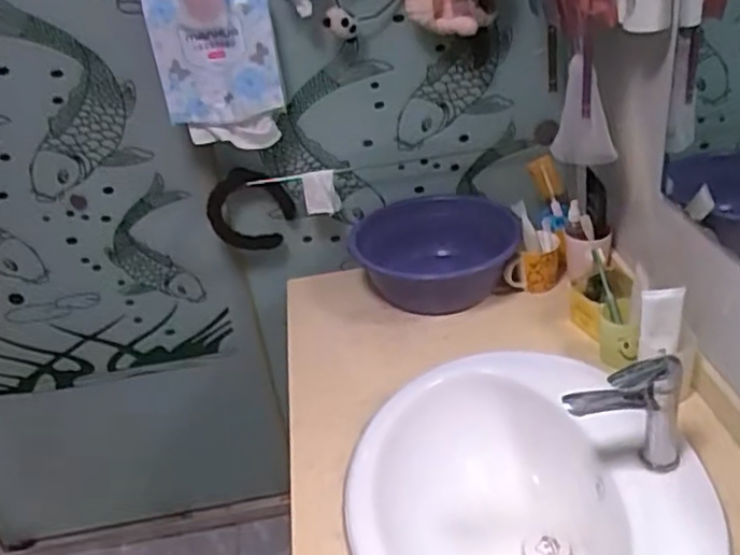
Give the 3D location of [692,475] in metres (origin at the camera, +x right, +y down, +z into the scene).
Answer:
(0.402, 0.248, 0.873)

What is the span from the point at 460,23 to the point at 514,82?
6.40 inches

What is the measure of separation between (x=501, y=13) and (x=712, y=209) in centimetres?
50.4

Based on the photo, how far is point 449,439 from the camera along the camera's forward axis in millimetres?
1071

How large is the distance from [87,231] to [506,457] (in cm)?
96.2

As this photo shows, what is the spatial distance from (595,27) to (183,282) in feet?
3.236

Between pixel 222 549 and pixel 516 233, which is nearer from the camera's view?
pixel 516 233

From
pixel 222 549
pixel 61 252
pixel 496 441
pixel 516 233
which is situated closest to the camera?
pixel 496 441

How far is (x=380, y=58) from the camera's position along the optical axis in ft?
4.239

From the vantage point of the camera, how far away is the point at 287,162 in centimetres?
140.1

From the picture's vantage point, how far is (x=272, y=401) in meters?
1.659

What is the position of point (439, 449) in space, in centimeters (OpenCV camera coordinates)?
(10.4, 25.6, 106.6)

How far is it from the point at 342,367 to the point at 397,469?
0.774ft

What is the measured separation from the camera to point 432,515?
41.36 inches

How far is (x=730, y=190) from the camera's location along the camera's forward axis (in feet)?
4.581

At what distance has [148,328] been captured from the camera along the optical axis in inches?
63.62

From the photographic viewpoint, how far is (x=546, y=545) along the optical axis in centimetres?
101.2

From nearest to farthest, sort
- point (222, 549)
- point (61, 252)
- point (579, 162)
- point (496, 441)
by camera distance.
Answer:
point (496, 441), point (579, 162), point (61, 252), point (222, 549)

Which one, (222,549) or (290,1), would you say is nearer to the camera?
(290,1)

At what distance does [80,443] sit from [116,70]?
91.4 centimetres

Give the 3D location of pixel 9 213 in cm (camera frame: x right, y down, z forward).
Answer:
(-71.4, -12.7, 146.1)

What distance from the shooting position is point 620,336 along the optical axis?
1.092 meters
